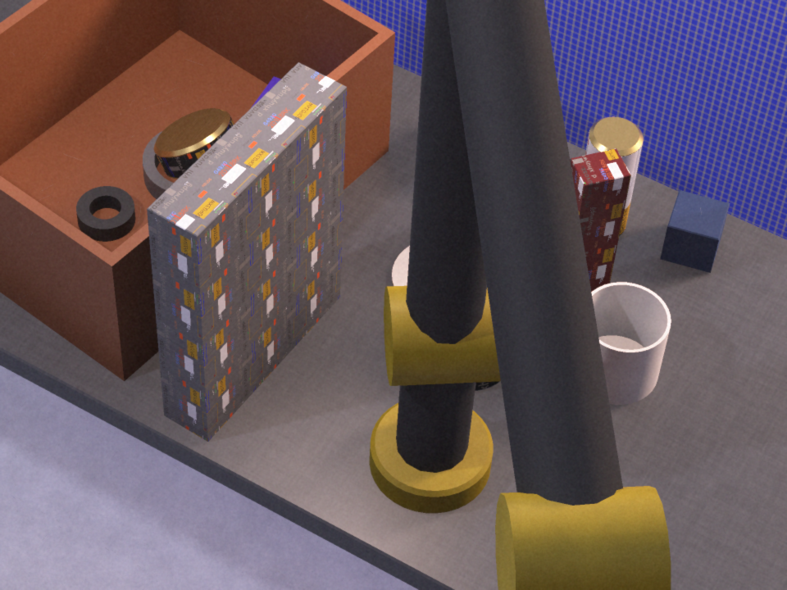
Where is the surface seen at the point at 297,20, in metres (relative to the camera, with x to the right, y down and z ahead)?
(-0.099, -0.282, 2.032)

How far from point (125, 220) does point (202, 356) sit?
11.42 inches

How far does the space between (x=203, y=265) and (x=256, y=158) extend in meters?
0.102

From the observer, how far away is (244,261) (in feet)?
5.648

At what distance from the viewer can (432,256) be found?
1.567 meters

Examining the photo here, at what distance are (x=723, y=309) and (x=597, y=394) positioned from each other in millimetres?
780

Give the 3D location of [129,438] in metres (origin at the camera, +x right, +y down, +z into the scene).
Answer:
(-0.393, 0.214, 2.942)

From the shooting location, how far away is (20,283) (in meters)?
1.903

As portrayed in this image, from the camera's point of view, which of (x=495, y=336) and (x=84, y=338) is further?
(x=84, y=338)

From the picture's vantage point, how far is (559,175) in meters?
1.259

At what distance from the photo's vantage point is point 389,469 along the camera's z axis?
179.0 centimetres

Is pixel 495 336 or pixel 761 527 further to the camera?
pixel 761 527

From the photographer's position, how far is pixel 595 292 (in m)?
1.870

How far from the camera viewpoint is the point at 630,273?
199.5 centimetres

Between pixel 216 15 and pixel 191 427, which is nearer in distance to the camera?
pixel 191 427

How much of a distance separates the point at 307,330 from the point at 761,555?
48.2 centimetres

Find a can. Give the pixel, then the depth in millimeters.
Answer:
(190, 139), 1985 millimeters

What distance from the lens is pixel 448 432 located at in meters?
1.745
